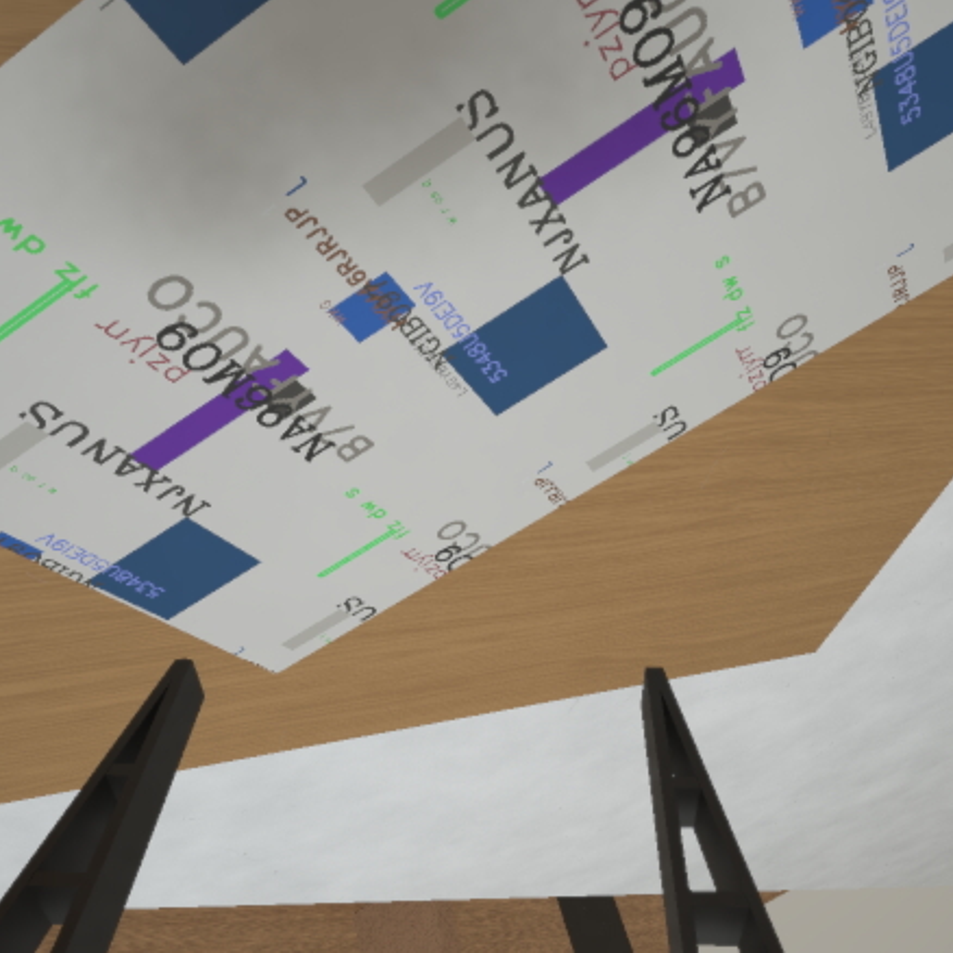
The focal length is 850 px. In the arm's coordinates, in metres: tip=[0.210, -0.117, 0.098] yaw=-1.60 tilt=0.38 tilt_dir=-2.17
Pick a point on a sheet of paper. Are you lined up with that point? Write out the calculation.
Sheet of paper: at (390, 238)
Where the gripper would land: (318, 285)
Offset right in the picture: about 0.020 m
Offset up in the picture: about 0.010 m
Picture right, in the arm's axes = (cos(yaw), sin(yaw)) = (cos(-1.60), sin(-1.60)) = (-0.029, -1.000)
Picture up, in the arm's axes = (-sin(yaw), cos(yaw)) = (1.000, -0.029)
Move = offset right * picture right + offset up * picture up = 0.020 * (-0.029, -1.000) + 0.010 * (1.000, -0.029) = (0.009, -0.020) m
Target = tip + move = (0.210, -0.117) + (0.009, -0.020) = (0.219, -0.137) m
Length of the move = sqrt(0.009^2 + (-0.020)^2) = 0.022 m
Lined up (within 0.02 m)? 0.022 >= 0.02, so no
